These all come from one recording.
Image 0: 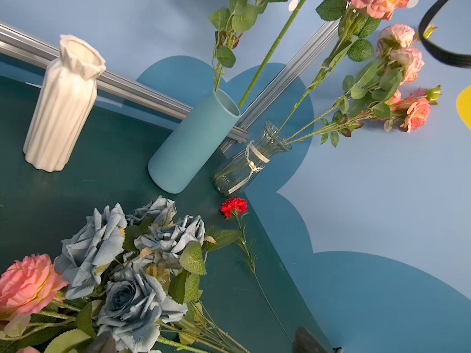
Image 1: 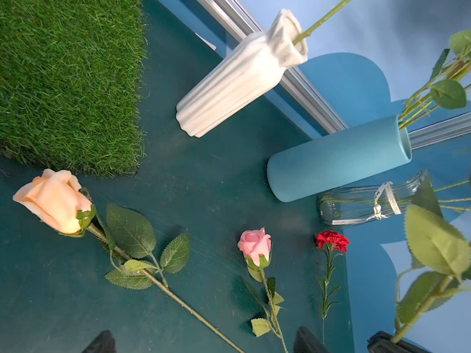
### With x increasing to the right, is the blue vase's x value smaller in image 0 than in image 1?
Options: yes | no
yes

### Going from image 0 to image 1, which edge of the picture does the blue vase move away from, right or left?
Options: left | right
left

